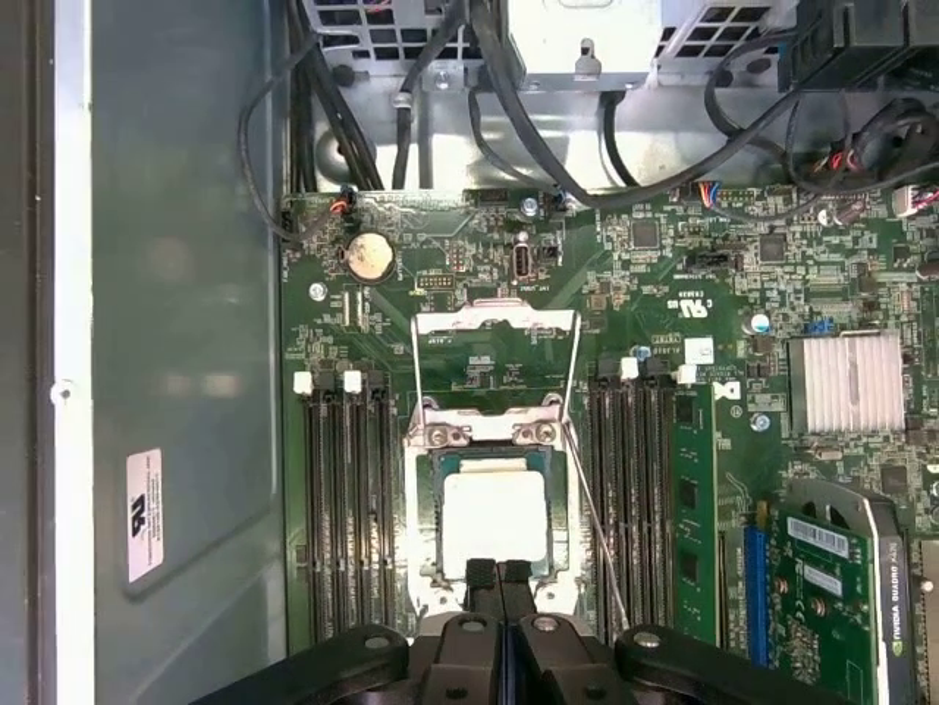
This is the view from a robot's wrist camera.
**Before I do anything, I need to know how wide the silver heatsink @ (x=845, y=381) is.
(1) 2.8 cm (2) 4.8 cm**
(2)

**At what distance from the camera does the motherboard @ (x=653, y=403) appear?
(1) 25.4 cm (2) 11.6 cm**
(1)

